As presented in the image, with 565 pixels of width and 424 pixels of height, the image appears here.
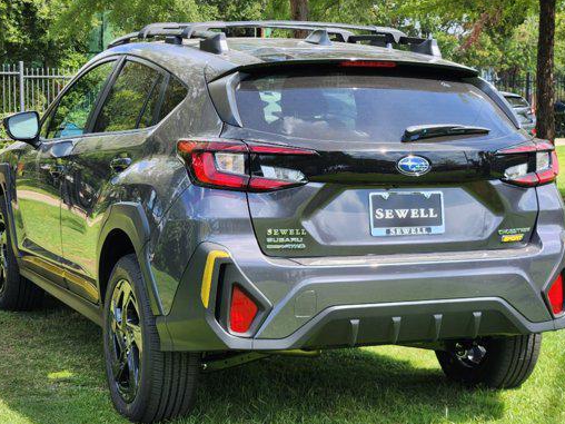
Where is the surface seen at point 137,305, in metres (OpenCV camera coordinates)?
(-0.64, 0.41, 4.49)

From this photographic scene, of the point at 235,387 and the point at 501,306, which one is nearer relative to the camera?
the point at 501,306

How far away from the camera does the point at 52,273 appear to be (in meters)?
6.02

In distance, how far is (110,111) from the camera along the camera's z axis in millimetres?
5438

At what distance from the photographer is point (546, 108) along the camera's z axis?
1568cm

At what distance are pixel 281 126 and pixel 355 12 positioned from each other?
1771 centimetres

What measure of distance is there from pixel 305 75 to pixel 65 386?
2097 millimetres

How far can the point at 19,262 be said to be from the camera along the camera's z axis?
677cm

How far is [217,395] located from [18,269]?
2485mm

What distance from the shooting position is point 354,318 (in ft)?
13.3

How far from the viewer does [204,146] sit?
4.09m

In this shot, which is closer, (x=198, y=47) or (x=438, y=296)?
(x=438, y=296)

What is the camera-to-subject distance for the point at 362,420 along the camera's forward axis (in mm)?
4638

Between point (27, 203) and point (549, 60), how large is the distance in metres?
10.8

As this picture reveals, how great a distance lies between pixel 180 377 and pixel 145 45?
6.39 feet

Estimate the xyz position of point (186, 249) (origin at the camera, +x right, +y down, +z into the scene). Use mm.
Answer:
(-383, 151, 4076)

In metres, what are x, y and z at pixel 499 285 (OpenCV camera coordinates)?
(0.91, 0.31, 4.28)

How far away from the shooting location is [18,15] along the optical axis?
3577cm

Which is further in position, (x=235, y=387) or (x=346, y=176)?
(x=235, y=387)

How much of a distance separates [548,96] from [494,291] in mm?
12017

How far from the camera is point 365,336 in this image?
4125mm
